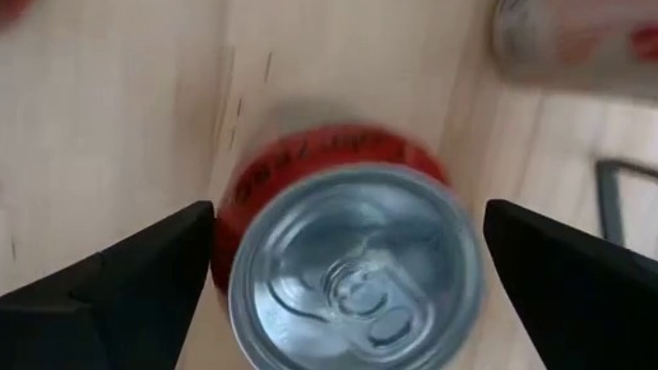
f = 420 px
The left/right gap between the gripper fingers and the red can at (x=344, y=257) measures 0.4 cm to the left.
